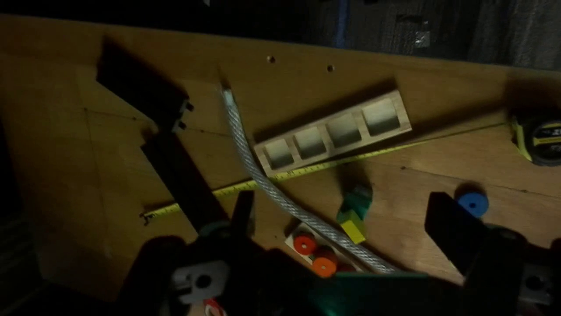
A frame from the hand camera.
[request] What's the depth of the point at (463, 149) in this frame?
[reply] 15.9 inches.
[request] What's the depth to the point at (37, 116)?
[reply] Roughly 23.2 inches from the viewpoint.
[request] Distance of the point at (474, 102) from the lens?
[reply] 15.0 inches from the camera.
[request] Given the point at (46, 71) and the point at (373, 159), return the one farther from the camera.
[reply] the point at (46, 71)
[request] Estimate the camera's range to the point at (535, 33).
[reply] It's 41.4 inches away.
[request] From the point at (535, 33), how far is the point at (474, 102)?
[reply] I'd say 38.0 inches.
